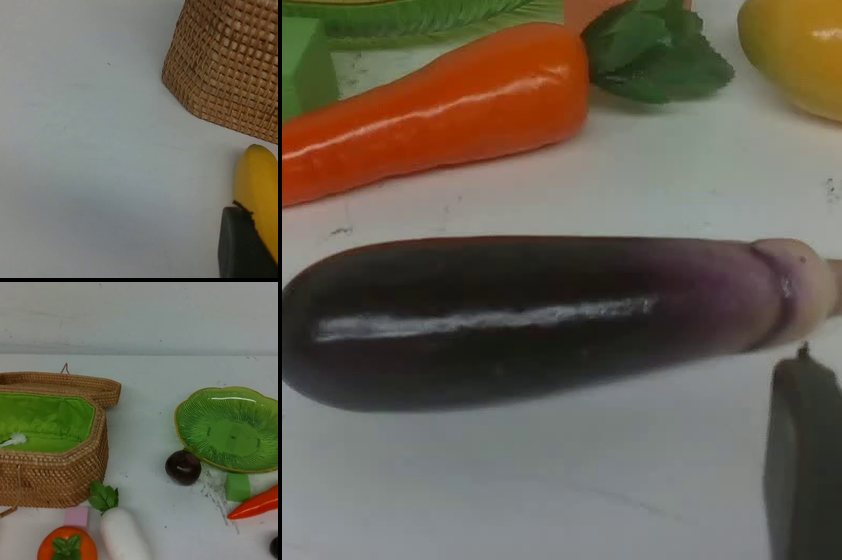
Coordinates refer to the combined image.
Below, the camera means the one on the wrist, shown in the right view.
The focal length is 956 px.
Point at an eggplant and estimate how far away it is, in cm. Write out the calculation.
Pixel: (524, 322)
Endpoints: (566, 237), (574, 387)
Size in the image = √((574 − 566)² + (387 − 237)²) = 150 px
Real size ≈ 3.9 cm
Distance from the camera = focal length × real size ÷ size in the image = 956 × 3.9 ÷ 150 = 24.9 cm
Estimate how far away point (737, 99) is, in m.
0.35
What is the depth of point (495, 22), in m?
0.39
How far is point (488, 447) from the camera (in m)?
0.25
